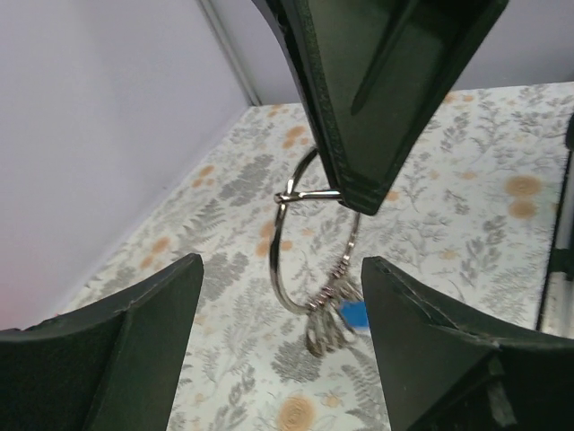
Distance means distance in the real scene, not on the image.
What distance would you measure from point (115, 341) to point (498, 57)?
729 millimetres

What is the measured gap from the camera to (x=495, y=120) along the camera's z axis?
1.767 feet

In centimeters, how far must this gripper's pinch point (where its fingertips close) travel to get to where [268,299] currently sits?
33.7

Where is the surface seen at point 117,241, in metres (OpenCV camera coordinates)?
(-0.365, 0.046, 0.735)

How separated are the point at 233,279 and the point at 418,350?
455mm

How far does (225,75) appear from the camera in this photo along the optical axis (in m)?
0.908

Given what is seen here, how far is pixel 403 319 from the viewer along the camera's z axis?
10.0cm

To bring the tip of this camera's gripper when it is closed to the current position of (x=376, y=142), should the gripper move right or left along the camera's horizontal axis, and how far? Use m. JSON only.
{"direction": "right", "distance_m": 0.033}

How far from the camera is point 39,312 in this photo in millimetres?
647

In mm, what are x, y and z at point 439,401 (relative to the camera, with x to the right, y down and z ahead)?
(33, 40, 76)

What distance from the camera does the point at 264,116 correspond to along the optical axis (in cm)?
87.4

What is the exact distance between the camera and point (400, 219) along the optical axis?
1.571ft

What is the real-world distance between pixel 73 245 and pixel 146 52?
0.427m

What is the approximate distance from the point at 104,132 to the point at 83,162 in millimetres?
72

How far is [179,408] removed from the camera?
0.414 m

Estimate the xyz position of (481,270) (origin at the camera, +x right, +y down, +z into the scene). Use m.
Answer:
(0.213, 0.056, 0.384)

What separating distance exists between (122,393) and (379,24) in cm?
12.2

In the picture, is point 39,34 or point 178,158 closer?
point 39,34

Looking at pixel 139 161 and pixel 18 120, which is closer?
pixel 18 120

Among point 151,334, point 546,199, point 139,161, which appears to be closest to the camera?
point 151,334

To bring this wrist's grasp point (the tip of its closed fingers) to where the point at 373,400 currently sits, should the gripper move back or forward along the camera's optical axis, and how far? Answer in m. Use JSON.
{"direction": "forward", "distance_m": 0.188}

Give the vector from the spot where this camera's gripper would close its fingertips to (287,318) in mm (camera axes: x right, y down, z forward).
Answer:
(2, 105, 292)

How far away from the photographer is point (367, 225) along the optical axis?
1.621 feet

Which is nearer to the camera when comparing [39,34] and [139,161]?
[39,34]

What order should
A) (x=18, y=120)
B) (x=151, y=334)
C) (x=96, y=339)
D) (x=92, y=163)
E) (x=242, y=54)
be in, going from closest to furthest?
(x=96, y=339)
(x=151, y=334)
(x=18, y=120)
(x=92, y=163)
(x=242, y=54)

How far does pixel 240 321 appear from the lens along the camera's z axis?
18.42 inches

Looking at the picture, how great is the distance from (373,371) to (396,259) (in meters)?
0.141
